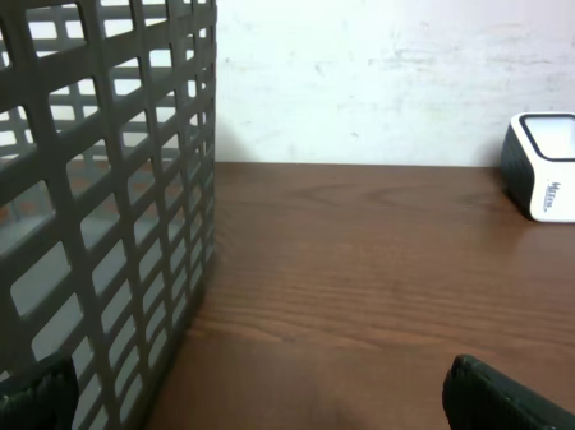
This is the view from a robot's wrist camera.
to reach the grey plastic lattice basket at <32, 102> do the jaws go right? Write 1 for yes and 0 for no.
0
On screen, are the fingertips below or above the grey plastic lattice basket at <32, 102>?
below
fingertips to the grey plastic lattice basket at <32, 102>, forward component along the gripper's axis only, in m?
0.047 m
